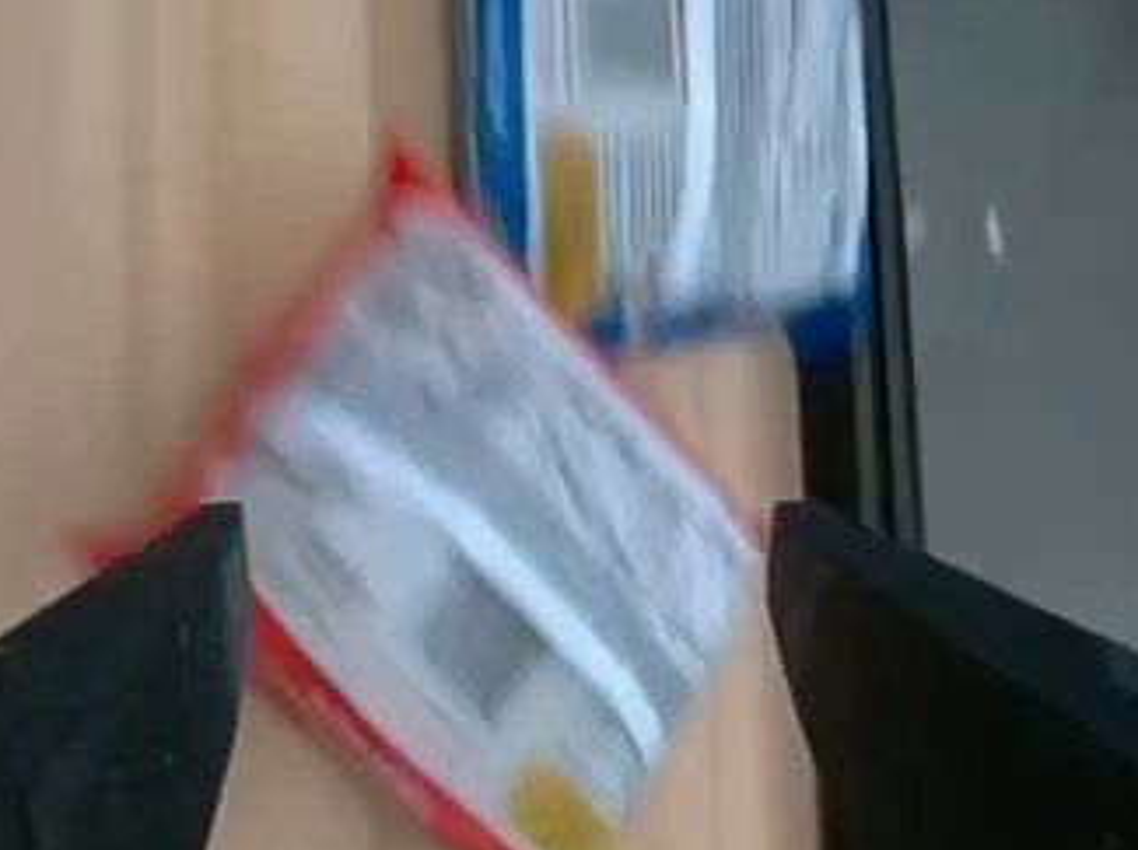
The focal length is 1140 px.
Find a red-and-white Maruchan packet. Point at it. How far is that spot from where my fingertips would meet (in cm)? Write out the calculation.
Where the fingertips would meet: at (528, 542), depth ≈ 10.9 cm
Red-and-white Maruchan packet: at (505, 557), depth ≈ 22.1 cm
Forward = object depth − fingertip depth = 22.1 − 10.9 = 11.2 cm
Right of the fingertips ≈ 0.7 cm
Down from the fingertips ≈ 2.2 cm
Distance = √(forward² + right² + down²) = √(11.2² + 0.7² + 2.2²) = 11.4 cm
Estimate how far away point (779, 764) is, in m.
0.311
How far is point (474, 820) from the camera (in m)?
0.218
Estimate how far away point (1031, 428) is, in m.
1.709
